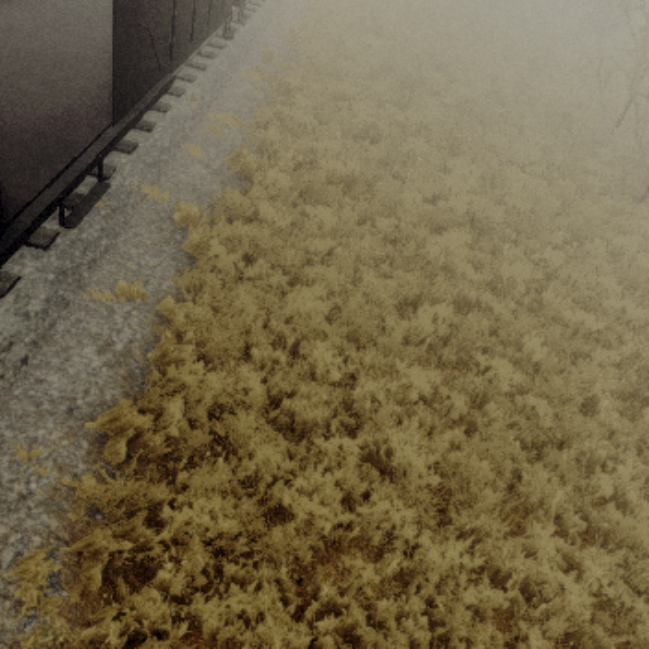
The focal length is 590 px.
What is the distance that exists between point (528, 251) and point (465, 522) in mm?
6615

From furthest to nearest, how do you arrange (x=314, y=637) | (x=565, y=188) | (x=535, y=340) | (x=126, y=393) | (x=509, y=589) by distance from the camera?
(x=565, y=188), (x=535, y=340), (x=126, y=393), (x=509, y=589), (x=314, y=637)

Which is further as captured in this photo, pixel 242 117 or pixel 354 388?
pixel 242 117

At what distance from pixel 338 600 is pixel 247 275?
4.63 metres

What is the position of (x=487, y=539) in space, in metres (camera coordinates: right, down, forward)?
(1.64, 2.17, 5.89)

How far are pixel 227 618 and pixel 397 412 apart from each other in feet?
9.92

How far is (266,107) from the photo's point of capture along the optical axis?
41.4 ft

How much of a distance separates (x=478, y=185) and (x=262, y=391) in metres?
8.43

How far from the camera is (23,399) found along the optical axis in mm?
5536

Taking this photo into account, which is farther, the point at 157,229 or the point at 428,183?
the point at 428,183

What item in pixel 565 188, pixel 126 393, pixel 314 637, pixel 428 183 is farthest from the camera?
pixel 565 188

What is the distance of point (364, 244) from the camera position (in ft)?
32.1

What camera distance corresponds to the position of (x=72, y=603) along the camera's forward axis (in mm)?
4508

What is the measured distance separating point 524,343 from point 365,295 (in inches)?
95.4

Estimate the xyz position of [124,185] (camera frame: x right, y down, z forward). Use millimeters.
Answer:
(-2998, -2076, 8863)

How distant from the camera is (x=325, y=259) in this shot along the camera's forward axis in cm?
932

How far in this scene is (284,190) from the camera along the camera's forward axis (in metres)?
10.8

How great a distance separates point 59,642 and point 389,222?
8451 mm

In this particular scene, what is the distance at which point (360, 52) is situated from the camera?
64.7 feet

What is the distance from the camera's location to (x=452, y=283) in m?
9.53

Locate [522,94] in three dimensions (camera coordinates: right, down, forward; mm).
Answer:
(6582, -7606, 19924)

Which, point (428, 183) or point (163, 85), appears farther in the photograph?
point (428, 183)

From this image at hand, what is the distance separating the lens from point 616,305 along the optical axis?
9754mm
